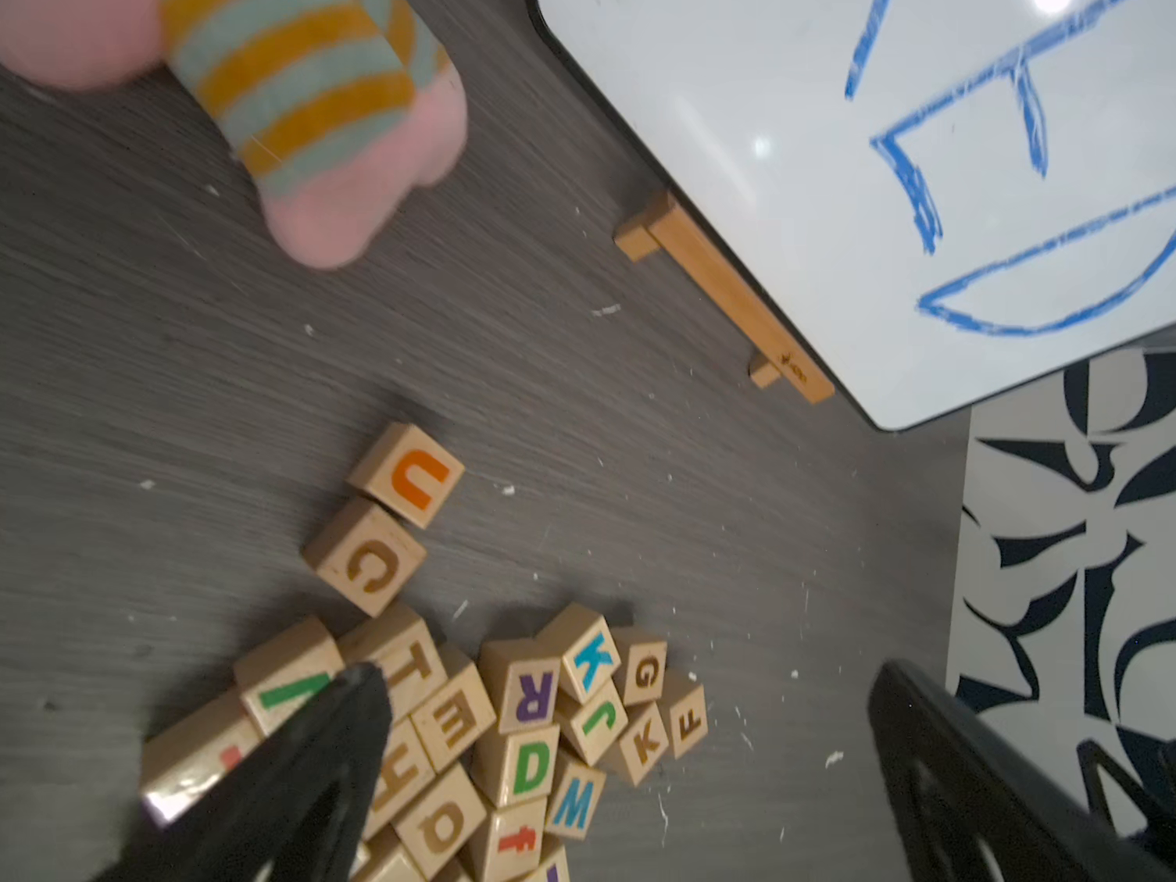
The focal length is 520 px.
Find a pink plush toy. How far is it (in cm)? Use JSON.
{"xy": [322, 76], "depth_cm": 15.9}
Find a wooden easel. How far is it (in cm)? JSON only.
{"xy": [666, 229], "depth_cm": 29.1}
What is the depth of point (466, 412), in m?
0.261
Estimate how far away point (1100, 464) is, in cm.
68.9
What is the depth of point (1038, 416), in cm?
74.8
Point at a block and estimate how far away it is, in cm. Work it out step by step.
Pixel: (405, 473)
Edges: (372, 447), (445, 498)
Apparent size = sqrt((445 - 372)**2 + (498 - 447)**2) = 89 px
Actual size ~ 3.6 cm
Depth = focal length * actual size / apparent size = 520 * 3.6 / 89 = 21.0 cm
